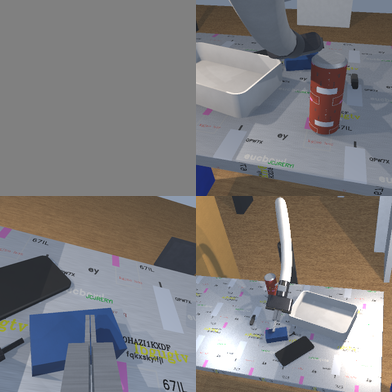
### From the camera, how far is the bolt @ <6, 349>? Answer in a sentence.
The bolt @ <6, 349> is at a depth of 6.5 inches.

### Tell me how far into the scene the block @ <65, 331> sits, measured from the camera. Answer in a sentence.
The block @ <65, 331> is at a depth of 6.8 inches.

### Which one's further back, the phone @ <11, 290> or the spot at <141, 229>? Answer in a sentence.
Between the spot at <141, 229> and the phone @ <11, 290>, the one that lies farther from the camera is the spot at <141, 229>.

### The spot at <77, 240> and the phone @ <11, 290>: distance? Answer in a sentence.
The 3D distance between the spot at <77, 240> and the phone @ <11, 290> comes to 75.3 inches.

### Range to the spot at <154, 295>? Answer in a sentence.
The spot at <154, 295> sits 11.4 inches from the camera.

